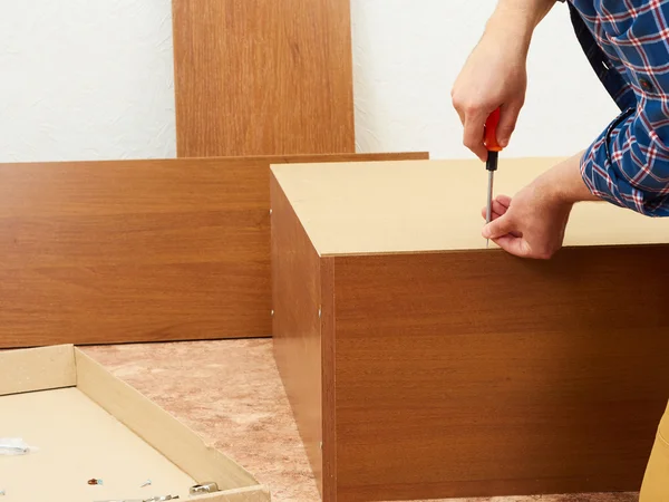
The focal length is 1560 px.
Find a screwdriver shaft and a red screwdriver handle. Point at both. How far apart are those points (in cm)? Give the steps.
Screwdriver shaft: pixel (490, 202), depth: about 201.6 cm
Red screwdriver handle: pixel (492, 132), depth: about 193.5 cm
Offset in the image plane: about 8.5 cm
Depth offset = 201.6 - 193.5 = 8.1 cm
Total distance = sqrt(offset in the image plane^2 + depth offset^2) = sqrt(8.5^2 + 8.1^2) = 11.7 cm
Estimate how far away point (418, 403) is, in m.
1.997
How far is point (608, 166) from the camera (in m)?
1.740
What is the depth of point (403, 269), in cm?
195.3
